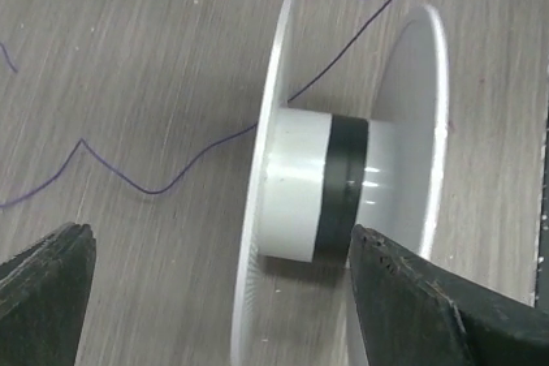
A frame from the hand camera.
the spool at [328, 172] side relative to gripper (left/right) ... Right
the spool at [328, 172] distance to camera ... 0.244 meters
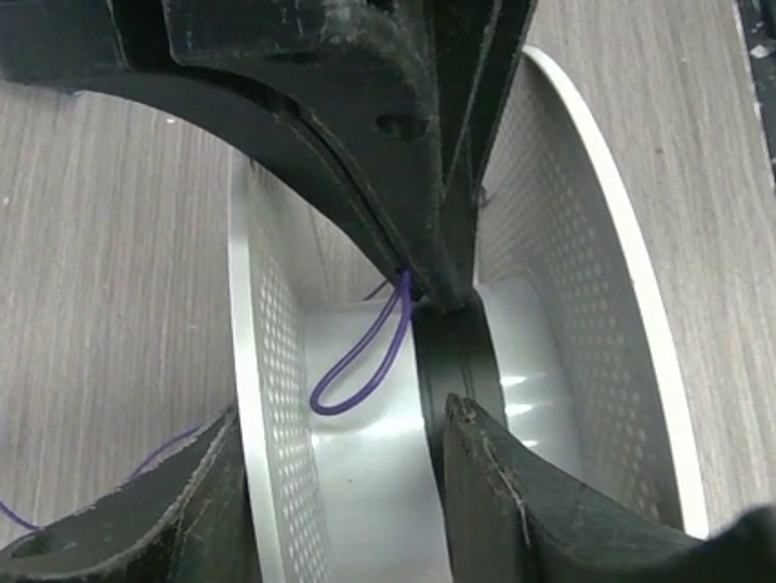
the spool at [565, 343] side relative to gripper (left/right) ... Right
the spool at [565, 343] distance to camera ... 0.164 meters
